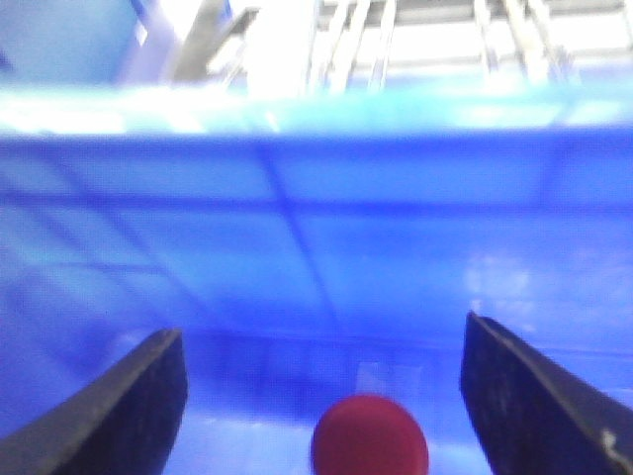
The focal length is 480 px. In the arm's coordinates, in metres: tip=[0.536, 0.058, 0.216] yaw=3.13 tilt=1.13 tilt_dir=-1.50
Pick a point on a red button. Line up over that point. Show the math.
Red button: at (366, 435)
Where the gripper would land: (358, 446)
Gap right in the picture ≈ 0.003 m
Gap up in the picture ≈ 0.003 m
Picture right, in the arm's axes = (cos(yaw), sin(yaw)) = (cos(3.13), sin(3.13)) = (-1.000, 0.012)
Picture up, in the arm's axes = (-sin(yaw), cos(yaw)) = (-0.012, -1.000)
Move = gap right × picture right + gap up × picture up = 0.003 × (-1.000, 0.012) + 0.003 × (-0.012, -1.000) = (-0.003, -0.003) m
New position = tip + move = (0.536, 0.058) + (-0.003, -0.003) = (0.533, 0.055) m
Distance to move = √((-0.003)² + (-0.003)²) = 0.004 m
Lined up before moving (within 0.02 m)? 0.004 < 0.02, so yes
